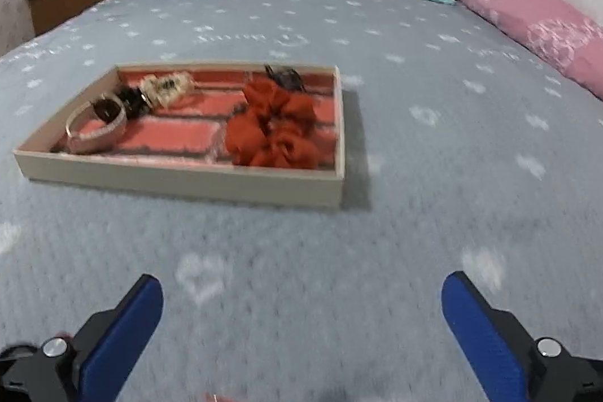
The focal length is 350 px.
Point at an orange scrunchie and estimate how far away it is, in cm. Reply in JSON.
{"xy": [269, 132], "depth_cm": 30.1}
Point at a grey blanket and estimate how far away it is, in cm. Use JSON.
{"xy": [485, 166], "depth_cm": 32.2}
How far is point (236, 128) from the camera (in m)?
0.301
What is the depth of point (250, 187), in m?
0.266
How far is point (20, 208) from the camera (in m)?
0.256
